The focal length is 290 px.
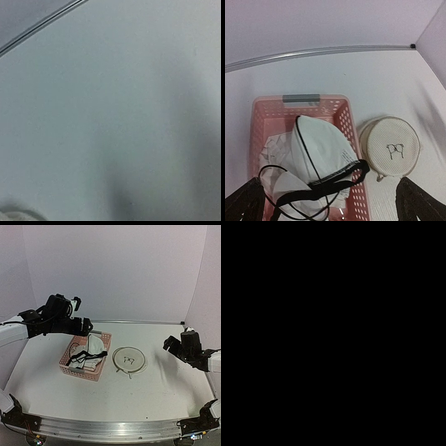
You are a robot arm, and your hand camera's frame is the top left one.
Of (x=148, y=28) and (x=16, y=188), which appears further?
(x=148, y=28)

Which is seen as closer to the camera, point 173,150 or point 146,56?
point 173,150

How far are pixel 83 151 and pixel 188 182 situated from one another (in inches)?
4.61

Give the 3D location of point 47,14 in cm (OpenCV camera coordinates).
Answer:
(-11.3, -17.4, 49.1)

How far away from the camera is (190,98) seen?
279mm

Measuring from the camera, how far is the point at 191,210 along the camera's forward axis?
226 mm

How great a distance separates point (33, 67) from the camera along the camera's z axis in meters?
0.41

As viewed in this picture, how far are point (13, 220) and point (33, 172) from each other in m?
0.07

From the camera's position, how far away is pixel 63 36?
416 mm

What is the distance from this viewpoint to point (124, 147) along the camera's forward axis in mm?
284

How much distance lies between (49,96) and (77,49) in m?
0.08

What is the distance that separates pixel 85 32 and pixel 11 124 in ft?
0.54

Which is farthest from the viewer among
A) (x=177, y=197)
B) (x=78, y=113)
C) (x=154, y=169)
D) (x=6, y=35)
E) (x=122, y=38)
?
(x=6, y=35)

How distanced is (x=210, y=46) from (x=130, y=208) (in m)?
0.19

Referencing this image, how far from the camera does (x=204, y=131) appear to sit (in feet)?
0.84

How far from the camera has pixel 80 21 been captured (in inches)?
16.42

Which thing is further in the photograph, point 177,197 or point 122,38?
point 122,38

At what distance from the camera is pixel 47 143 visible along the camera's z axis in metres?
0.33

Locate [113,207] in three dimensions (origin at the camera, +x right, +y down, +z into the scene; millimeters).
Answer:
(3, 90, 257)

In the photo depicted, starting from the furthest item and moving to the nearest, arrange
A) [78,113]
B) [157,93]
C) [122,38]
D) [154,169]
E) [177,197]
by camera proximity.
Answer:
1. [122,38]
2. [78,113]
3. [157,93]
4. [154,169]
5. [177,197]

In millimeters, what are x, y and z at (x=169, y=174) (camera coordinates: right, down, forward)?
(53, 57, 251)

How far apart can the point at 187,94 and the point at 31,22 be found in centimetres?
33.7

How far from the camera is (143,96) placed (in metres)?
0.30
